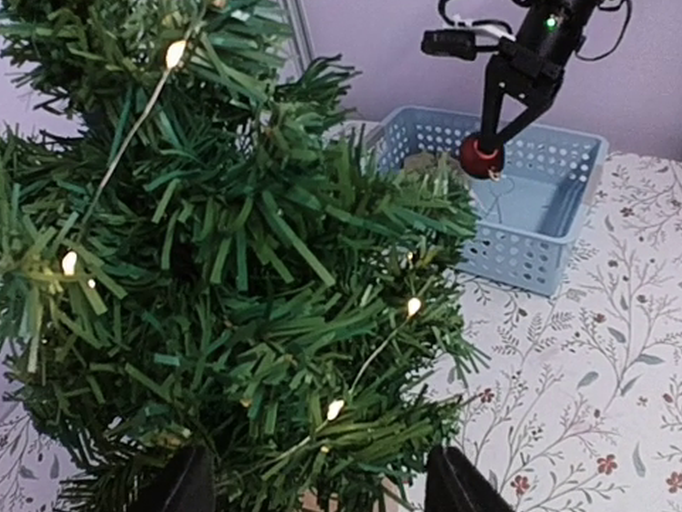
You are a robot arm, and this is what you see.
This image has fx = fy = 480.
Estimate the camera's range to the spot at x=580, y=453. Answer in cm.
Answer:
34.0
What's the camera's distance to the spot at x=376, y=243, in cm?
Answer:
14.4
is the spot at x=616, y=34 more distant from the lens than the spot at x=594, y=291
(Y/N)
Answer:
Y.
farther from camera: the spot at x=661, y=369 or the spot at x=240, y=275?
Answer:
spot at x=661, y=369
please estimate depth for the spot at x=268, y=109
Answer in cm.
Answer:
12.2
